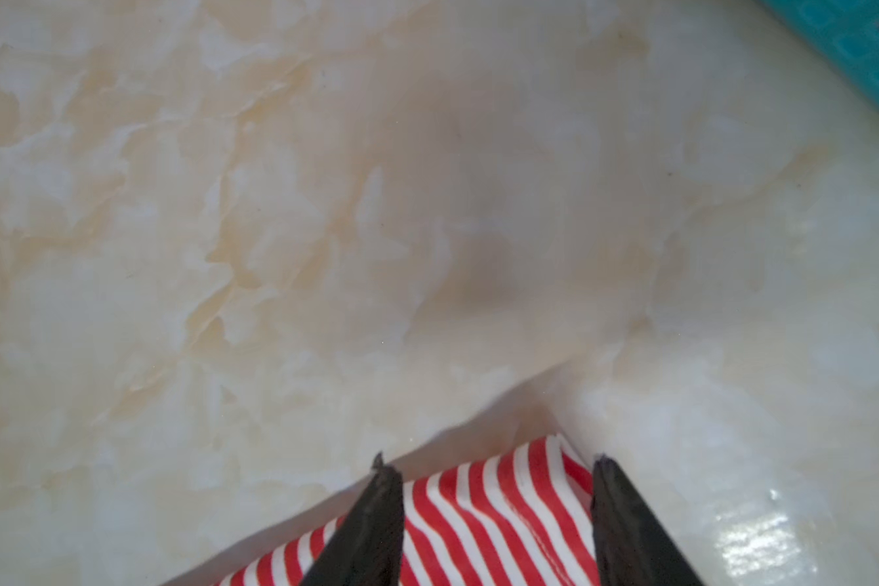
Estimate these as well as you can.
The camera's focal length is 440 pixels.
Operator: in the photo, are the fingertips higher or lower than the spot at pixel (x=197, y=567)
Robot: higher
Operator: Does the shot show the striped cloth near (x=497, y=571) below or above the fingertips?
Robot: below
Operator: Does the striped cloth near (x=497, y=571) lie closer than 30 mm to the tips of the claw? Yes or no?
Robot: no
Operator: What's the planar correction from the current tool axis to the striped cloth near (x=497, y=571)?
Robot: 1 mm to the right; 53 mm down
